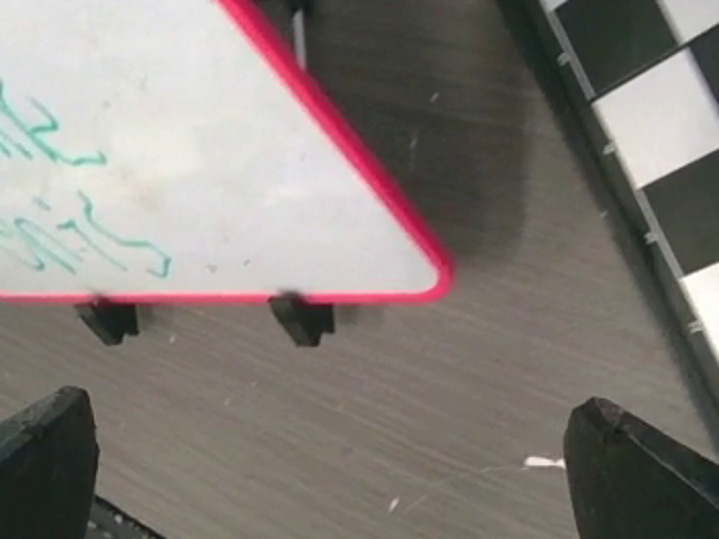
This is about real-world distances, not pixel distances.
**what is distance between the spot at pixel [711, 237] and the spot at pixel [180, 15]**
around 19.0 centimetres

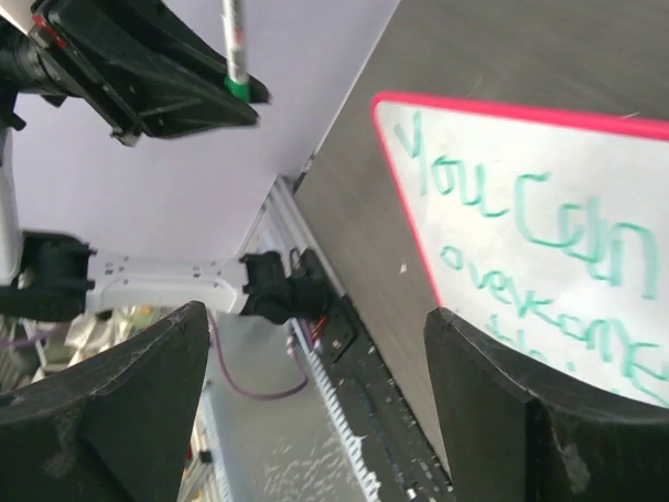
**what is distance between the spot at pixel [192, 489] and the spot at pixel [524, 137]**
around 101.1 centimetres

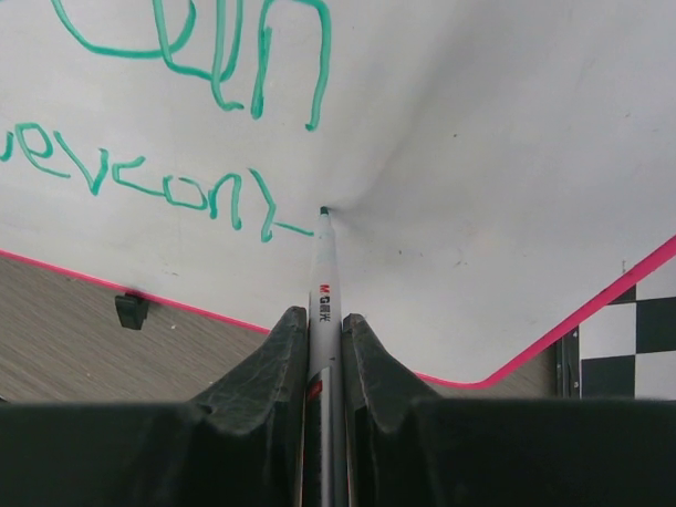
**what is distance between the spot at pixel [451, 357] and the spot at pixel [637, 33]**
around 19.4 centimetres

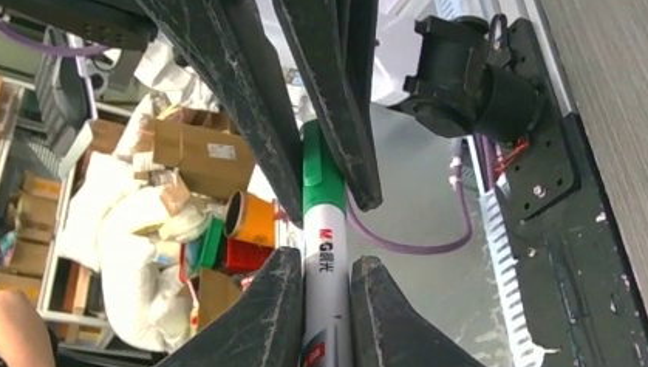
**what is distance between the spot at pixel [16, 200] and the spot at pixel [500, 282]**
around 409.7 centimetres

